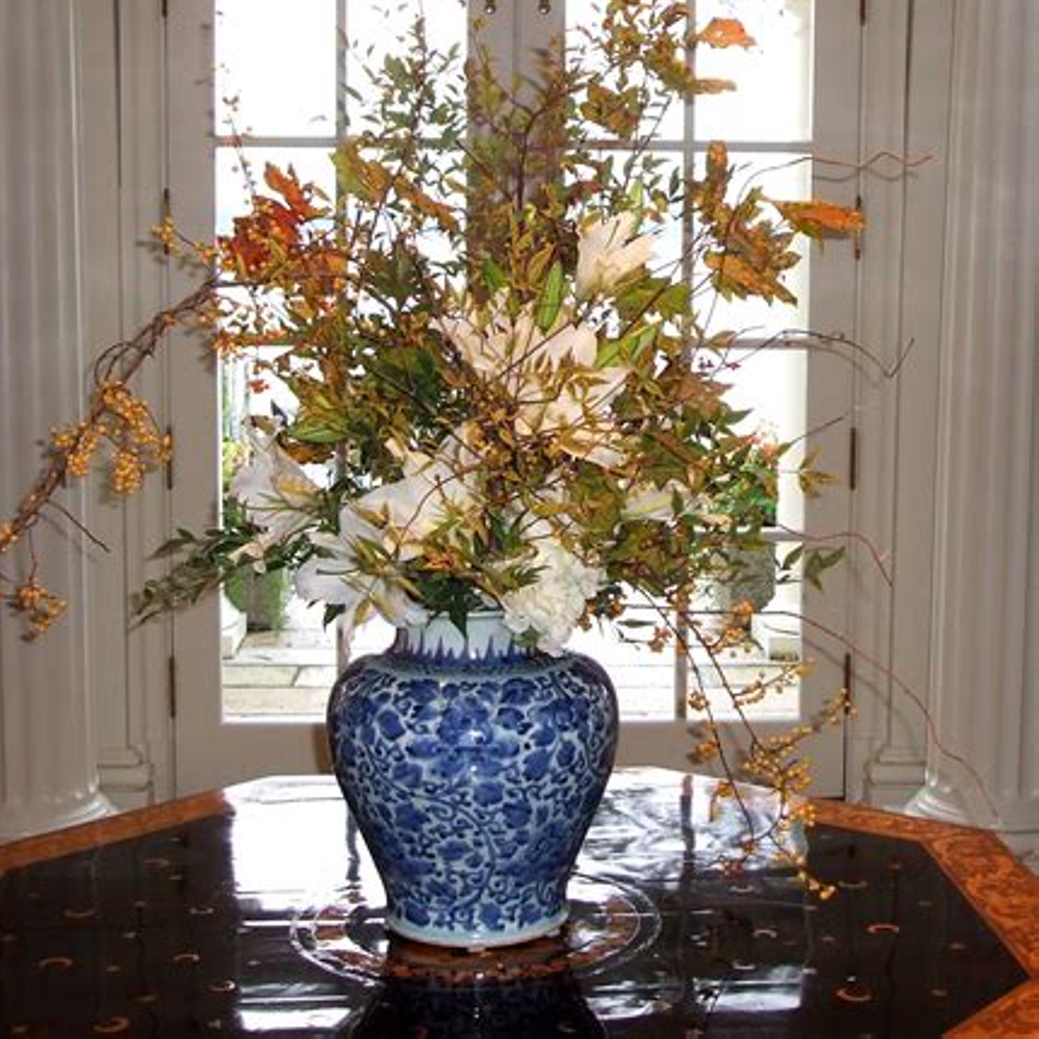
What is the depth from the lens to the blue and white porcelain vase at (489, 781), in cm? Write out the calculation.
Edges: (475, 613), (475, 948)
Real span across the line of sight ≈ 30.0 cm
Span in pixels = 948 − 613 = 335 px
Focal length ≈ 1720 px
Depth = focal length × real span ÷ span in pixels = 1720 × 30.0 ÷ 335 = 154.0 cm
